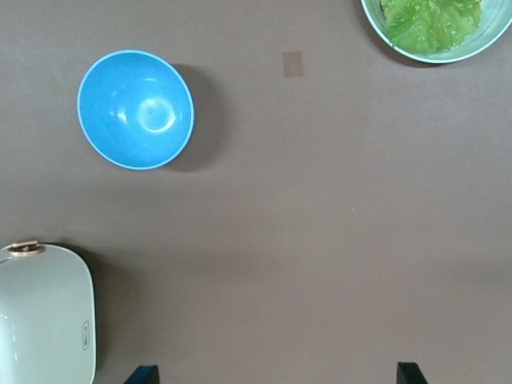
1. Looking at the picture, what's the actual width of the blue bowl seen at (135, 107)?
Just about 13.5 centimetres.
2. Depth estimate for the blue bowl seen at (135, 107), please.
Around 50.1 centimetres.
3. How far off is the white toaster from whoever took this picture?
44.5 centimetres from the camera.
